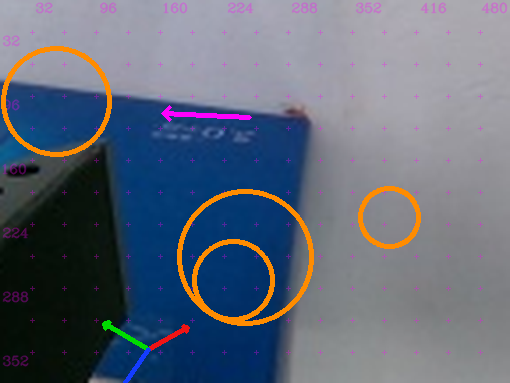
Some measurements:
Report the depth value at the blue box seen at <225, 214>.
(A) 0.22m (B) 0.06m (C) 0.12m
(A)
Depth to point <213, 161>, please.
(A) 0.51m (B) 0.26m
(B)
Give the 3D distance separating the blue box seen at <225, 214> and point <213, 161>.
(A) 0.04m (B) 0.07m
(A)
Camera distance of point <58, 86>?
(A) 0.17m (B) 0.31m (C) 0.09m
(B)
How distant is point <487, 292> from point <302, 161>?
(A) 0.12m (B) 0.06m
(A)
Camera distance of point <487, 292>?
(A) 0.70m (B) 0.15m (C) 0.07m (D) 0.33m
(D)
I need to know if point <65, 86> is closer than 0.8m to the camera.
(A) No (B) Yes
(B)
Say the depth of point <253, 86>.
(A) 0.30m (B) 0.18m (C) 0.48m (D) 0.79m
(A)
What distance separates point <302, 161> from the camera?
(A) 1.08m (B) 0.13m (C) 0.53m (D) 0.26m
(D)
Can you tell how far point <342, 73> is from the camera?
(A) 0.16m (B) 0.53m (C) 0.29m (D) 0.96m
(C)
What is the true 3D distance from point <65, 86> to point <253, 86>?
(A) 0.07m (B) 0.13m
(A)
